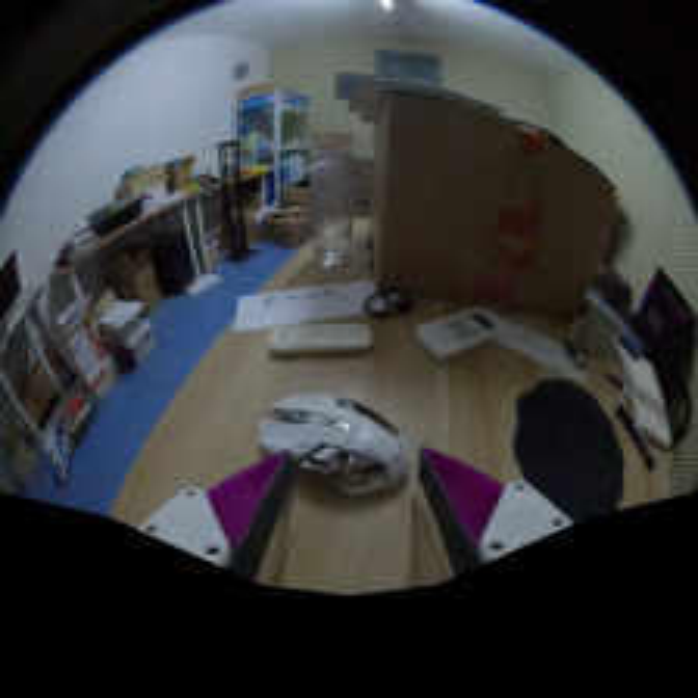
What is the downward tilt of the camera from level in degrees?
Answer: 42 degrees
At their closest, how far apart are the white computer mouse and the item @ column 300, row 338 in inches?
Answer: 3.4 in
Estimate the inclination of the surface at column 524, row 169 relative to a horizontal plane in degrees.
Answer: 89 degrees
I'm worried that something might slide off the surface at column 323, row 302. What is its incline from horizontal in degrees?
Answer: 1 degree
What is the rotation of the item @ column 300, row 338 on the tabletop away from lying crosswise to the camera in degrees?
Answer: 2 degrees
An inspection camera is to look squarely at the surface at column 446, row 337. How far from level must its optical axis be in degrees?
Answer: 88 degrees
